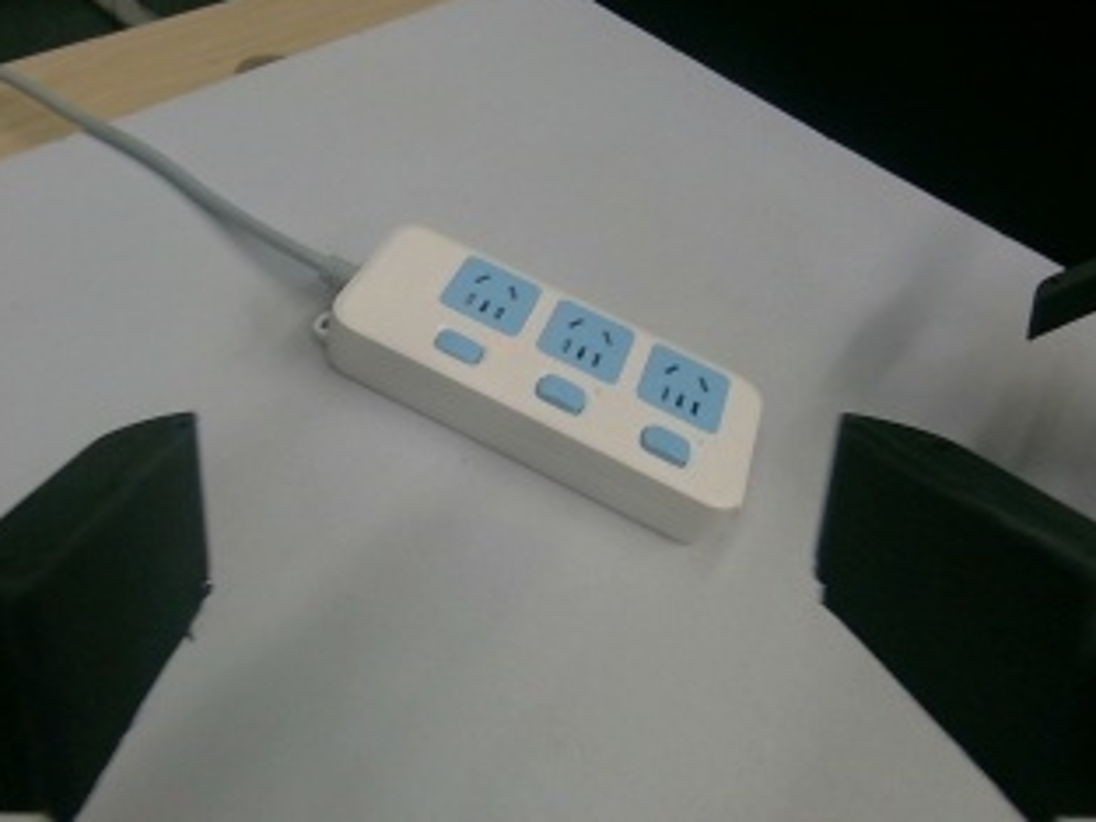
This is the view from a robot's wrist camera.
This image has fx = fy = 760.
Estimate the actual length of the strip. approximately 16.7 centimetres
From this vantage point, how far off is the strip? approximately 28.8 centimetres
